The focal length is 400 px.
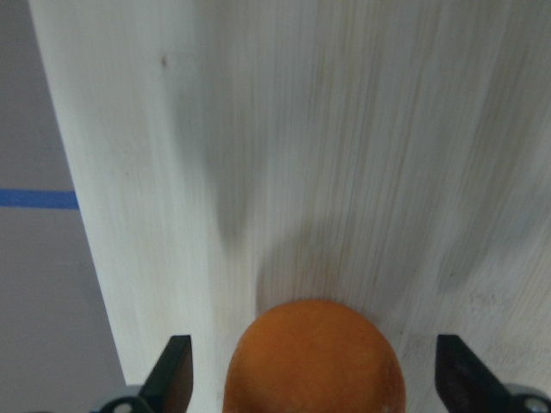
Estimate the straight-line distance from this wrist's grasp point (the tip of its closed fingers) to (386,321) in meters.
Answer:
0.050

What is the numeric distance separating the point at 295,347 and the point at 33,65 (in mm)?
147

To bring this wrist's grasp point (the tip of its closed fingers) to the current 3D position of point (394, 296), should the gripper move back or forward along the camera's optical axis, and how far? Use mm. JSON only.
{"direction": "forward", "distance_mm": 22}

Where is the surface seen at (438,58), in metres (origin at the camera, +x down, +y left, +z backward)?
(-0.049, -0.053, -0.131)

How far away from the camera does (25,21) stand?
144mm

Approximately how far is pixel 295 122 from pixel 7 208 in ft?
0.478

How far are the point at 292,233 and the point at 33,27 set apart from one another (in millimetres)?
125

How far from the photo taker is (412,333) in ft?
0.636

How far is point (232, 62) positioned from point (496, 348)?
0.180 meters

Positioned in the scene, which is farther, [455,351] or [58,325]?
[58,325]

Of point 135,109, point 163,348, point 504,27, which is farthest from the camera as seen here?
point 163,348

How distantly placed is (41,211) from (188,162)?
3.33 inches

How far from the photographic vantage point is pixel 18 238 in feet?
0.650

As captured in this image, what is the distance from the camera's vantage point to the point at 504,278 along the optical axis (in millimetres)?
172

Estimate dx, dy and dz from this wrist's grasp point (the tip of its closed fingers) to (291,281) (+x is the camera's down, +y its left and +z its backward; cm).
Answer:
(-2.4, 0.6, -2.3)

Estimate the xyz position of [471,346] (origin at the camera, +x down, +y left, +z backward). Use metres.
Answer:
(0.068, -0.095, -0.195)

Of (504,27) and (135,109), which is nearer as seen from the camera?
(504,27)

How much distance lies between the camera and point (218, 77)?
0.460 feet

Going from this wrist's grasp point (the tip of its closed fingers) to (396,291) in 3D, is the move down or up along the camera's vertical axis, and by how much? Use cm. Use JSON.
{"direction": "up", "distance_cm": 2.0}

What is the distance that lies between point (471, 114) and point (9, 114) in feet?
0.587

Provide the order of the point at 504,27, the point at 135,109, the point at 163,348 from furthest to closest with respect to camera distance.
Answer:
the point at 163,348, the point at 135,109, the point at 504,27

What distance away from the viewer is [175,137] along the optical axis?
0.501 feet

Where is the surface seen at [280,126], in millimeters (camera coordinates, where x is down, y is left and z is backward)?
(-30, -1, -147)

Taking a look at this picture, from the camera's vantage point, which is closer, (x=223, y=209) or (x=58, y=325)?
(x=223, y=209)

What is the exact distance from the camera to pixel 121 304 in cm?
20.2

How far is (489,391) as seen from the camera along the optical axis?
110 millimetres

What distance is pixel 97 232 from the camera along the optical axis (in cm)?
18.0
